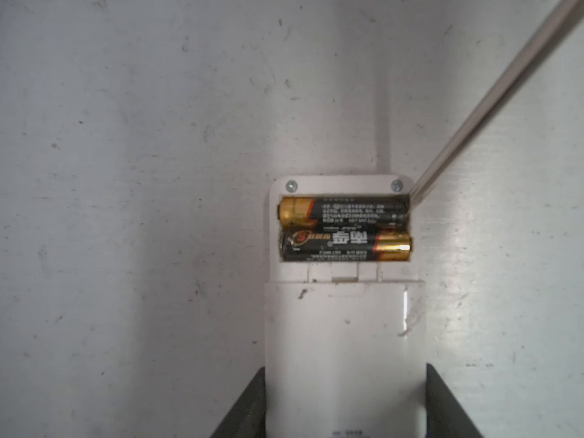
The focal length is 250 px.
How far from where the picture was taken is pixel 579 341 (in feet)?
0.240

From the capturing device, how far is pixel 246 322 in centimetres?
10.1

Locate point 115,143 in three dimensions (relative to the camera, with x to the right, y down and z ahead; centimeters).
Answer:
(-6.8, -2.7, 11.6)

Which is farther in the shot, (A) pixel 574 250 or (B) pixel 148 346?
(B) pixel 148 346

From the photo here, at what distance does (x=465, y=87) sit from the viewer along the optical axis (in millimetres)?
87

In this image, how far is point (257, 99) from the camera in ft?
0.341

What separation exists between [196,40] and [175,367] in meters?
0.122

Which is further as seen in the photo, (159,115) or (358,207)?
(159,115)

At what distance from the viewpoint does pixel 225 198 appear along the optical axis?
105 millimetres

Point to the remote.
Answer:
(343,322)

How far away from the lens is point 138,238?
0.368ft

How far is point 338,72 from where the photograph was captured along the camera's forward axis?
0.098 m

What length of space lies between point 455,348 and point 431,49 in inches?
4.26

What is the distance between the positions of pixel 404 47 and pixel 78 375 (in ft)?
0.590

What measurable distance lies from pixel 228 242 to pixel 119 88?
0.236ft

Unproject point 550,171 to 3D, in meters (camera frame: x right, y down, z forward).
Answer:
(0.098, -0.018, 0.079)

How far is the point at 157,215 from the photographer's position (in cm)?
11.1

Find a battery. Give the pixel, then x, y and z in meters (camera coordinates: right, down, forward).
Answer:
[355, 212], at (0.022, -0.002, 0.079)
